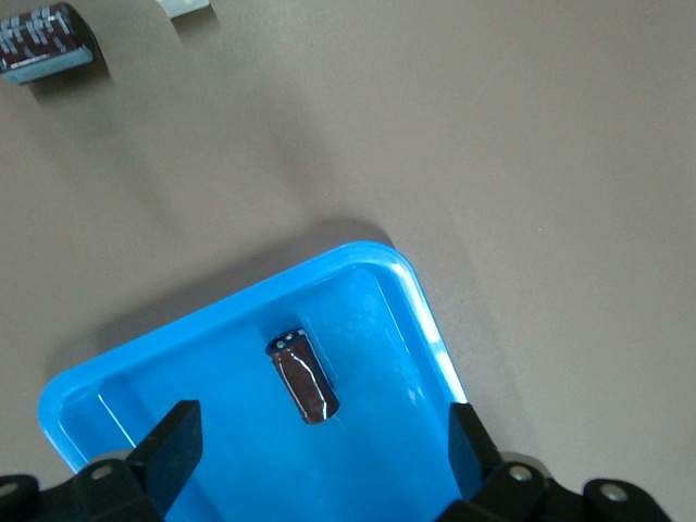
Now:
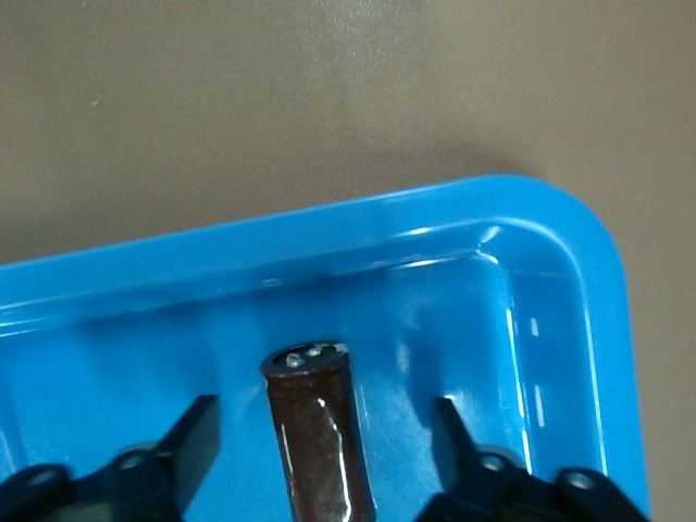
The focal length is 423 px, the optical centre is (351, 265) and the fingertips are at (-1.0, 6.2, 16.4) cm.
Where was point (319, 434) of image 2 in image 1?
[301, 374]
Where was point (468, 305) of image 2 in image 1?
[357, 291]
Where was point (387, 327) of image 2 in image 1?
[323, 312]
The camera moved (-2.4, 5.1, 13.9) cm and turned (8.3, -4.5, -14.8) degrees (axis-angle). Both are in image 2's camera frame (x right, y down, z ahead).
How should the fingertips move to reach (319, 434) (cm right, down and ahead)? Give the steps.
Match in image 1: (301, 374)
Lens distortion: small
Without the rotation = (301, 374) rotated by (-8.3, 4.5, 14.8) degrees = (297, 427)
Shift in x = 297 − 319 = -22 px
Pixels from centre = 297 − 351 = -54 px
Depth = (focal length × move right − pixels from centre × move ahead) / shift = (423 × (-2.4) − (-54) × 13.9) / (-22) = (-1015.2 − (-750.6)) / (-22) = -264.6 / (-22) = 12.0 cm
Right of the camera = (x − centre x) × depth / focal length = (319 − 351) × 12.0 / 423 = -0.9 cm
Down from the camera = (y − centre y) × depth / focal length = (434 − 265) × 12.0 / 423 = 4.8 cm
From the fingertips = (right, down, depth) − fingertips = (-0.9, 4.8, 12.0) − (-1.0, 6.2, 16.4) = (0.1, -1.4, -4.4) cm
Would closing now pinch that exact spot? maybe
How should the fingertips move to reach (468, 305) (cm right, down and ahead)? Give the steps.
Match in image 1: (357, 291)
Lens distortion: small
Without the rotation = (357, 291) rotated by (-8.3, 4.5, 14.8) degrees = (375, 358)
Shift in x = 375 − 468 = -93 px
Pixels from centre = 375 − 351 = 24 px
Depth = (focal length × move right − pixels from centre × move ahead) / shift = (423 × (-2.4) − 24 × 13.9) / (-93) = (-1015.2 − 333.6) / (-93) = -1348.8 / (-93) = 14.5 cm
Right of the camera = (x − centre x) × depth / focal length = (468 − 351) × 14.5 / 423 = 4.0 cm
Down from the camera = (y − centre y) × depth / focal length = (305 − 265) × 14.5 / 423 = 1.4 cm
From the fingertips = (right, down, depth) − fingertips = (4.0, 1.4, 14.5) − (-1.0, 6.2, 16.4) = (5.0, -4.8, -1.9) cm
Would closing now pinch that exact spot? no
